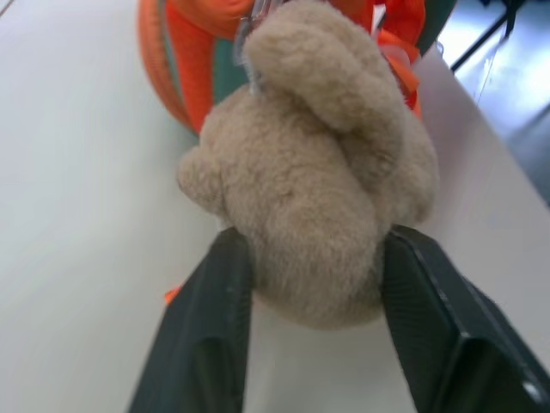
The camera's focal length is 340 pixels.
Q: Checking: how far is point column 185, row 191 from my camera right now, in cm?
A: ~9.9cm
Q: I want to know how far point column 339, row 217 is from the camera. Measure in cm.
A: ~8.1cm
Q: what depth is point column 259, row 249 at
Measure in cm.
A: ~8.6cm
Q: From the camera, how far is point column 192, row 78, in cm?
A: ~13.5cm
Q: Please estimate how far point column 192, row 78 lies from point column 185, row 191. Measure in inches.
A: ~2.4in
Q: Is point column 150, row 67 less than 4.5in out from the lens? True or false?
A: false
